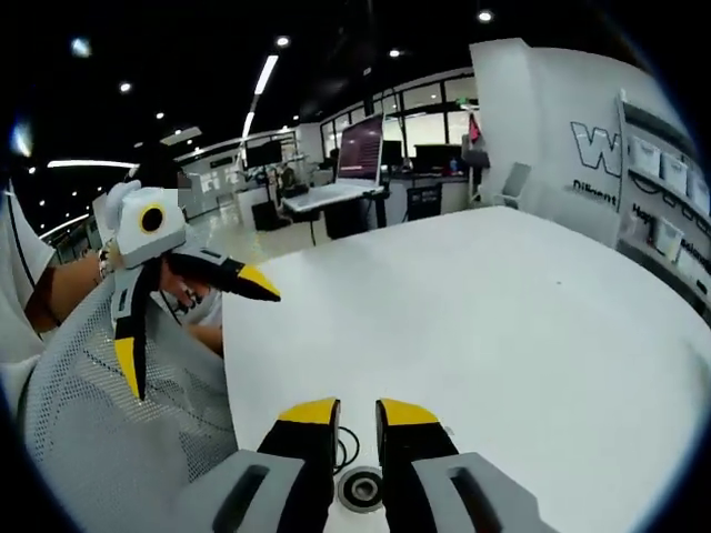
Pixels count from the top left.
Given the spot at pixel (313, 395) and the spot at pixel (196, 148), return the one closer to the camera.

The spot at pixel (313, 395), I think.

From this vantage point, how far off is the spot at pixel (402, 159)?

Looks like 2.44 m.

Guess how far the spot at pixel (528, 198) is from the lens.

1.48 m or so.

